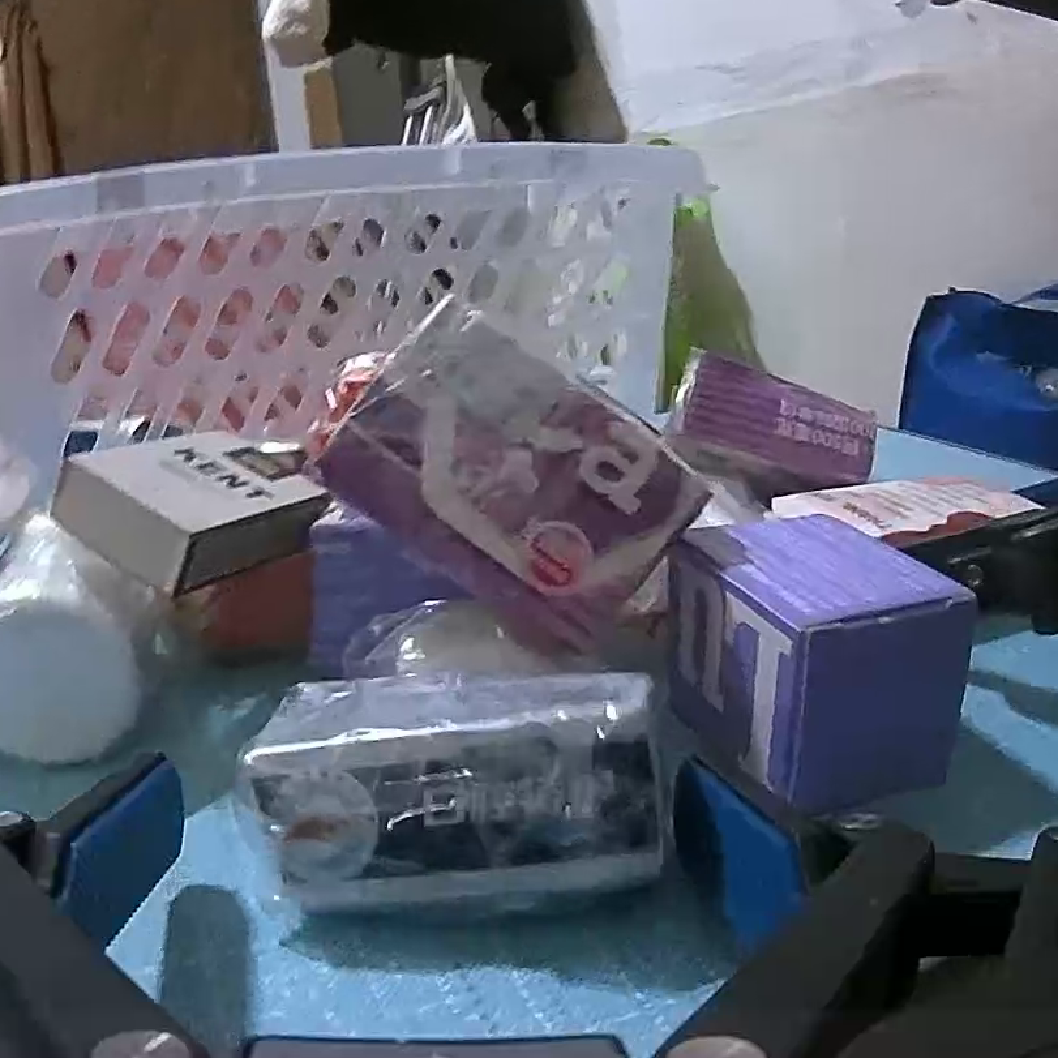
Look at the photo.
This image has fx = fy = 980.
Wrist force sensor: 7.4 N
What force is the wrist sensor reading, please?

7.4 N

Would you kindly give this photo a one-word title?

Clutter

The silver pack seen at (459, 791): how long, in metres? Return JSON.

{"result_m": 0.063}

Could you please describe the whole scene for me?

Several small boxes and plastic-wrapped items are piled on a light blue surface, seen from behind a gripper with blue pads. A white plastic basket with slotted sides stands behind them. A pale wall and a blue bag-like item are visible on the right.

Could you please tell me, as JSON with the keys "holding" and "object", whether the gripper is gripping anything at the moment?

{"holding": false, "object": null}

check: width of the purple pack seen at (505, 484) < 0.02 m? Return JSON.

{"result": false}

